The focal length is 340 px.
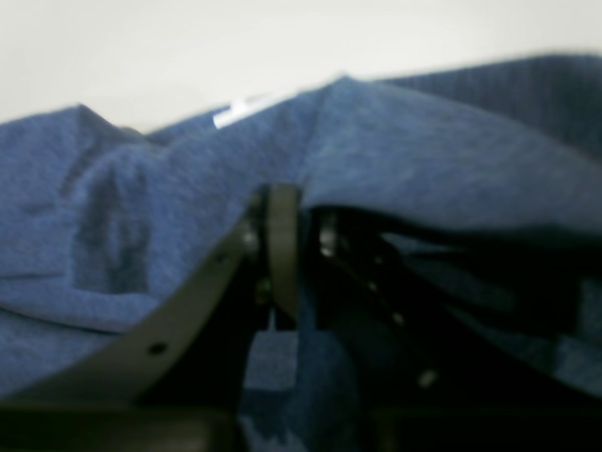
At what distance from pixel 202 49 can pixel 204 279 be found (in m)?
0.120

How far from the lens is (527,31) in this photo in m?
0.107

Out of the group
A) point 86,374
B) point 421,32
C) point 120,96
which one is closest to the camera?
point 86,374

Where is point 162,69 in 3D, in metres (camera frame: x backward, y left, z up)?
(-0.163, 0.064, 0.072)

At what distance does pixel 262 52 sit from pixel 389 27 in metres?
0.052

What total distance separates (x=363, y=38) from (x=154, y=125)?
0.340 ft

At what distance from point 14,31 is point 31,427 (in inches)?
9.81

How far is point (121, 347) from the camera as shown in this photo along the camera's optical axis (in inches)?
2.32

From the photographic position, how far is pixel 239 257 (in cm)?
8.3

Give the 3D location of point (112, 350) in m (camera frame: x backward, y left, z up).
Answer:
(-0.058, 0.031, -0.020)

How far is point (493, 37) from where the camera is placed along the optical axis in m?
0.111

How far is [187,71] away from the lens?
158mm

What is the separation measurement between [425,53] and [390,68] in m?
0.013

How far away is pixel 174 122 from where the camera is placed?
0.517 feet

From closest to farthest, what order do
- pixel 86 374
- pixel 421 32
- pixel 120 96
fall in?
pixel 86 374, pixel 421 32, pixel 120 96

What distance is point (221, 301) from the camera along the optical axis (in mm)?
70

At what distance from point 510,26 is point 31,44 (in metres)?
0.238

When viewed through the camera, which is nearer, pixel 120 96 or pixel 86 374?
pixel 86 374

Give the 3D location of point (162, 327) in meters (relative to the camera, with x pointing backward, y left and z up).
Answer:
(-0.063, 0.025, -0.018)

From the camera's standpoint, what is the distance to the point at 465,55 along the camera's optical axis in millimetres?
113

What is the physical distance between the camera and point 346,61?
0.427 ft
